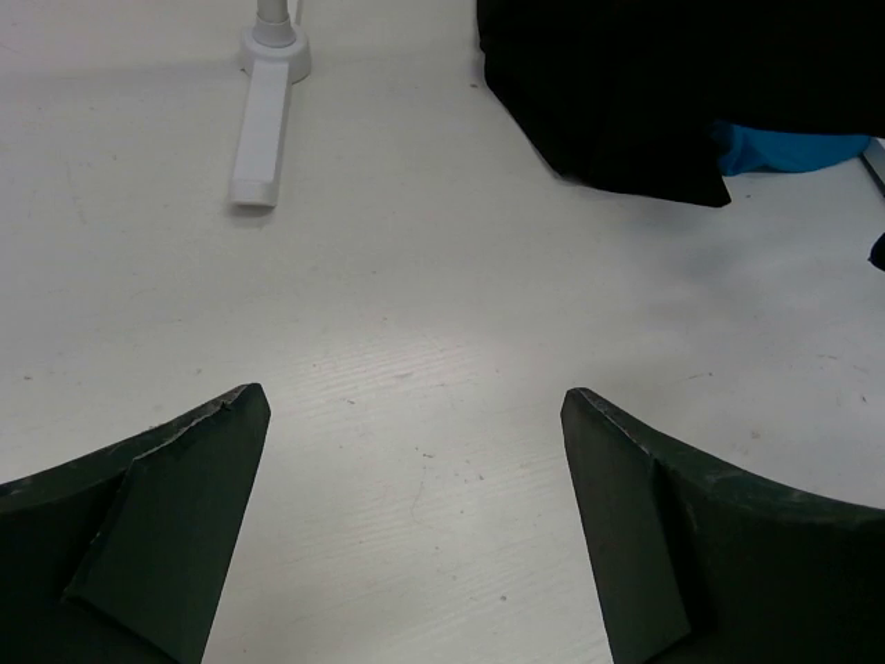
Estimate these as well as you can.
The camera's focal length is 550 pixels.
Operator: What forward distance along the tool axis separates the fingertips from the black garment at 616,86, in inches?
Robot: Approx. 13.3 in.
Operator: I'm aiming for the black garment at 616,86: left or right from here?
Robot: I'd say right.
